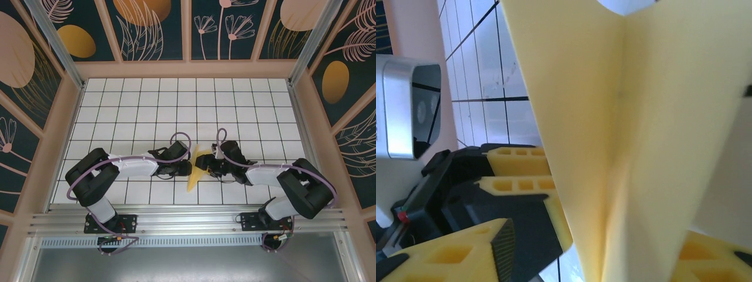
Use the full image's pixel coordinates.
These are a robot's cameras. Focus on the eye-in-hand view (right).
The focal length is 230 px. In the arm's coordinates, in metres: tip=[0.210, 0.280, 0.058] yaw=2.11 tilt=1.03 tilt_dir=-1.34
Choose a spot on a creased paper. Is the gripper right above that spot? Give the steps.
Creased paper: at (610, 117)
Going straight down, the gripper lands at: (640, 202)
Offset right in the image ≈ -0.020 m
Offset up in the image ≈ 0.040 m
Image right, in the arm's axes = (cos(yaw), sin(yaw)) = (cos(2.11), sin(2.11)) = (-0.513, 0.858)
Image up, in the arm's axes = (-sin(yaw), cos(yaw)) = (-0.858, -0.513)
Move = offset right * image right + offset up * image up = -0.020 * (-0.513, 0.858) + 0.040 * (-0.858, -0.513) = (-0.024, -0.038) m
New position = tip + move = (0.210, 0.280) + (-0.024, -0.038) = (0.186, 0.242) m
Distance to move = sqrt((-0.024)^2 + (-0.038)^2) = 0.045 m
Lined up (within 0.02 m)? 0.045 >= 0.02, so no
